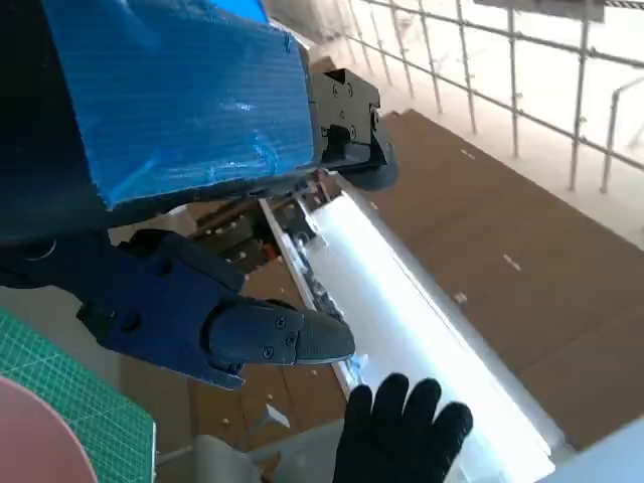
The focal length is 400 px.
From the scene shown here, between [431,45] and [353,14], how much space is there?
56.53 inches

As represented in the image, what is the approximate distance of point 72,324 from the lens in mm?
1603

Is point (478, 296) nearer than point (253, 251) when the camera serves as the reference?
Yes

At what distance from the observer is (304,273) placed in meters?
2.816

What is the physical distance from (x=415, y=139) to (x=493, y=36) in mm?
956

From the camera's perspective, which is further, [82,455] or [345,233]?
[345,233]

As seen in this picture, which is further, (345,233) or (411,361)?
(345,233)

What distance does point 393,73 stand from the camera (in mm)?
4307

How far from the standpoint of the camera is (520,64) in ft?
9.177

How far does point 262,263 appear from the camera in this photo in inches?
112.81

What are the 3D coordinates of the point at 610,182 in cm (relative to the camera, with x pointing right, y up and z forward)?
(183.0, 38.8, 247.0)

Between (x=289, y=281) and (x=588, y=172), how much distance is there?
6.888 feet

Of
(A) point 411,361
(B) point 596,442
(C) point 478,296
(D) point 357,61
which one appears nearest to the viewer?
(B) point 596,442

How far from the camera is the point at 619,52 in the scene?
219.0 centimetres

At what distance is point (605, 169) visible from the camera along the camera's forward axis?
246.7cm

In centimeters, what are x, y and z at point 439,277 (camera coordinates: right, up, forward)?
(61.1, -17.2, 203.5)

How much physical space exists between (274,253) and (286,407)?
130.0cm

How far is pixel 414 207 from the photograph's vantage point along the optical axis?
2.457 meters

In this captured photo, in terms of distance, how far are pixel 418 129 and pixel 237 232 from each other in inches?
64.88

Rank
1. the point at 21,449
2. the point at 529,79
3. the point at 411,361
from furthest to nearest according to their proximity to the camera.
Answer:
1. the point at 529,79
2. the point at 411,361
3. the point at 21,449

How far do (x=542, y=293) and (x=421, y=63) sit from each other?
288.5 cm

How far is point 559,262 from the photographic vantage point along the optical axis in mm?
1831

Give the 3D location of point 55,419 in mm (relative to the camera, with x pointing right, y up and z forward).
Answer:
(-183, -121, 269)
